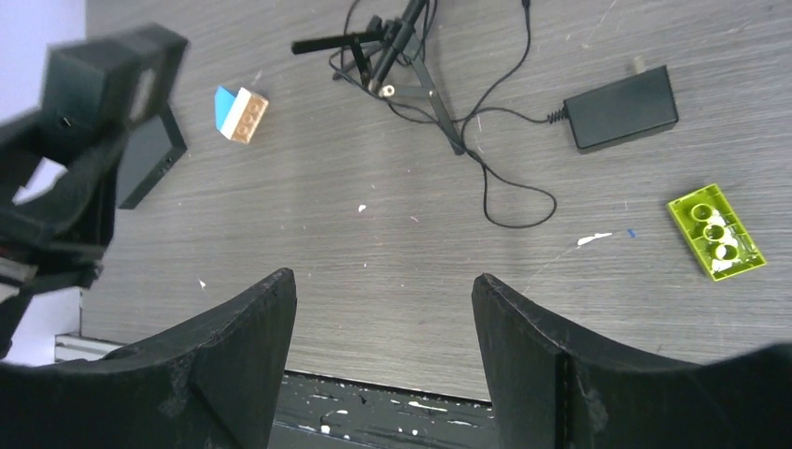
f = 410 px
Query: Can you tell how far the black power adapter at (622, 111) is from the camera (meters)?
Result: The black power adapter at (622, 111) is at a depth of 0.31 m.
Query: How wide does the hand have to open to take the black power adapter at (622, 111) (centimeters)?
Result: The true width of the black power adapter at (622, 111) is 5 cm.
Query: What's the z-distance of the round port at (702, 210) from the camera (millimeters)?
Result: The range from the camera to the round port at (702, 210) is 297 mm.
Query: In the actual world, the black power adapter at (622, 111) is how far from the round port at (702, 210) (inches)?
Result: The segment joining the black power adapter at (622, 111) and the round port at (702, 210) has a length of 4 in.
